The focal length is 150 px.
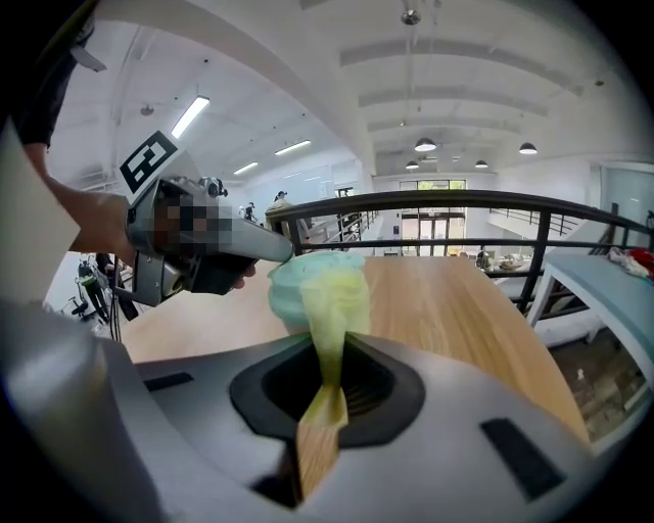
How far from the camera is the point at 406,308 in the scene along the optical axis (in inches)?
12.36

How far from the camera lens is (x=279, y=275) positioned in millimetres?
132

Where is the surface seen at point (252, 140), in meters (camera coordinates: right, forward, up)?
(-2.578, 4.006, 3.796)

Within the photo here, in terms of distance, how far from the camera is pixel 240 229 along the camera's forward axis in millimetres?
108

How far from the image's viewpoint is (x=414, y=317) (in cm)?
28.6

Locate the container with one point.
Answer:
(288, 290)

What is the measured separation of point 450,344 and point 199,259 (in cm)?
36.9

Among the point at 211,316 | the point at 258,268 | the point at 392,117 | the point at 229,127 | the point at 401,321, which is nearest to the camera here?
the point at 401,321

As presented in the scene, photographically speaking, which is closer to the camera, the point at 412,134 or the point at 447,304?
the point at 447,304

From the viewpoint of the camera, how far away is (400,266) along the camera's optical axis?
51.9 centimetres

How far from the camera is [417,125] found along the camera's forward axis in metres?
3.585

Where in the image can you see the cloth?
(334,301)

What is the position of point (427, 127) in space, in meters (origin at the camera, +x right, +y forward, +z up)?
(3.066, 3.585, 4.155)

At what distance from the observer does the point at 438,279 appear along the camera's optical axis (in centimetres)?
39.8

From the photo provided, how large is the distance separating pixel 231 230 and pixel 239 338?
0.295 m

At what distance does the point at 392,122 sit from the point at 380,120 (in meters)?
0.417

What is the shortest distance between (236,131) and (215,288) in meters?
5.498

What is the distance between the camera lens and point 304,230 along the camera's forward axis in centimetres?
92.9

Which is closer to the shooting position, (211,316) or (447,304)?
(447,304)
